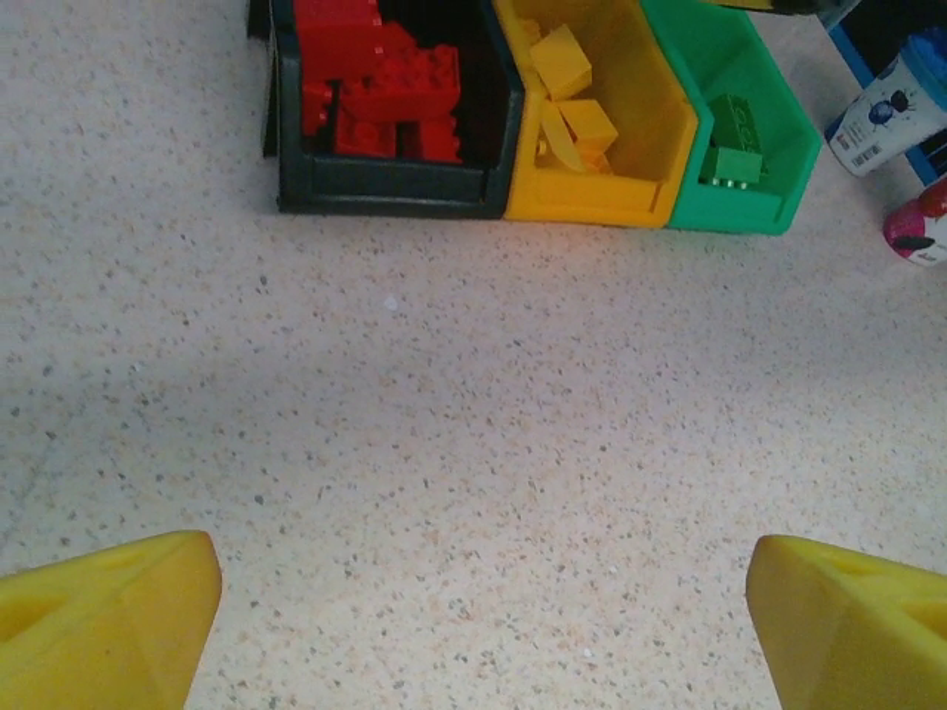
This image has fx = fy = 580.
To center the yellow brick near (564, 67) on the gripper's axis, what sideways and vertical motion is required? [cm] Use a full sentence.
Aligning the claw with the yellow brick near (564, 67) in the tool frame takes 5.3 cm right and 7.0 cm up.
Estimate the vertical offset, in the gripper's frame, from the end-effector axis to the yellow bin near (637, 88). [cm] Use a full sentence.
The gripper's vertical error to the yellow bin near (637, 88), expressed in its own frame, is 5.8 cm up.
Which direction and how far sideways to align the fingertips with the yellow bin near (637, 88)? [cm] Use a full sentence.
Laterally, the yellow bin near (637, 88) lies away from the gripper tips by 10.1 cm right.
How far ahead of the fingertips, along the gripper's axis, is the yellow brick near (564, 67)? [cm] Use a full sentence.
In the pointing direction, the distance still to close between the jaws and the yellow brick near (564, 67) is 36.4 cm.
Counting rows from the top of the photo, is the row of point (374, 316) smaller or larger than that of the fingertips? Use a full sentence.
The row number is smaller for point (374, 316).
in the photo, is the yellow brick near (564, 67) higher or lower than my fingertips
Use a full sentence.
The yellow brick near (564, 67) is higher in the photo.
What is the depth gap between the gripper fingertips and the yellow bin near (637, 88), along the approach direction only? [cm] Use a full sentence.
In the gripper's forward direction, the gap from the tips to the yellow bin near (637, 88) measures 35.3 cm.
